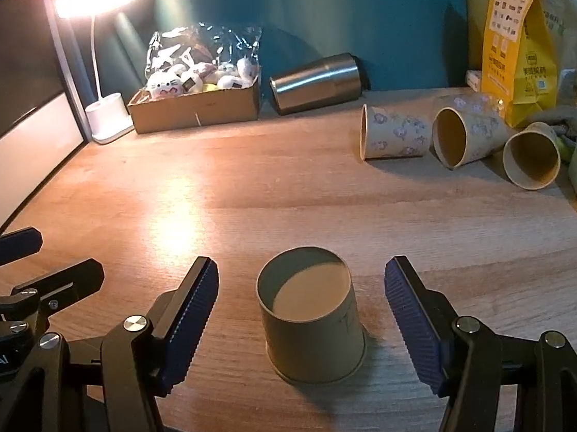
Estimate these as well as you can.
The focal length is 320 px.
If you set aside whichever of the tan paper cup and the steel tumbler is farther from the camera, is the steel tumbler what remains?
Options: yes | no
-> no
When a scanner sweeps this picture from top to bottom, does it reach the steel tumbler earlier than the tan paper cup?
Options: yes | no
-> yes
